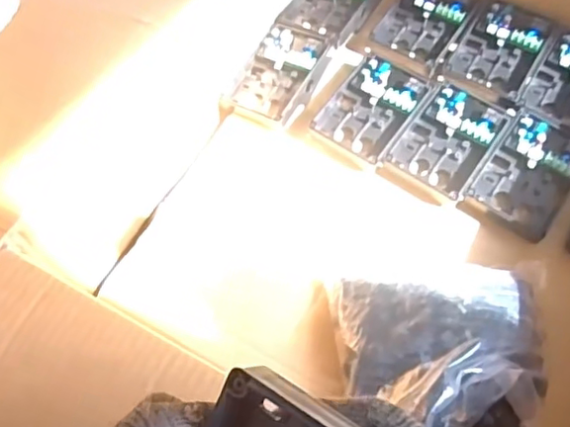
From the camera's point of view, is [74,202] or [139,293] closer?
[74,202]

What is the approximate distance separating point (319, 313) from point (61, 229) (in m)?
0.250

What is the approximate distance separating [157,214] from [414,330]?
0.287 m

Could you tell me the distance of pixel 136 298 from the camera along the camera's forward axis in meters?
0.607

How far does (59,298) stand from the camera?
1.350ft

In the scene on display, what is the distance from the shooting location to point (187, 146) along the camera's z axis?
2.121 ft

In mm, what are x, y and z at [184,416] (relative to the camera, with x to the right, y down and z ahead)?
(-39, 80, 233)

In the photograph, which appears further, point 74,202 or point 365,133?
point 365,133

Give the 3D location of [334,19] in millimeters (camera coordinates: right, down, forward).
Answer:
(59, -228, 703)

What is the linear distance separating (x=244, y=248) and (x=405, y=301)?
18.4 cm

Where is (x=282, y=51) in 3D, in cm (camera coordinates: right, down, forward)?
(-0.3, -18.5, 68.2)

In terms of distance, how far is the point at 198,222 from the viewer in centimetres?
62.8

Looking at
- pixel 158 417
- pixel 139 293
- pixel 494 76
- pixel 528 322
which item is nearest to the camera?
pixel 158 417

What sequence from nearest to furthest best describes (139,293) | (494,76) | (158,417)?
(158,417) → (139,293) → (494,76)

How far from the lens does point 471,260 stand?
573 millimetres

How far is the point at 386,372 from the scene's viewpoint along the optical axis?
49.9 cm

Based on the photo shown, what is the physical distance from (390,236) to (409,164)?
83 millimetres

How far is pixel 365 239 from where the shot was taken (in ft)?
1.999

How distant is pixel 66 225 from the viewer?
54.2cm

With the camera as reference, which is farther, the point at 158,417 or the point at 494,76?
the point at 494,76

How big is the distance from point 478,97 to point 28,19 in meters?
0.469

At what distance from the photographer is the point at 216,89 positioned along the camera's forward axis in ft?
2.127

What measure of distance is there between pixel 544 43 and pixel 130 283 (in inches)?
20.28
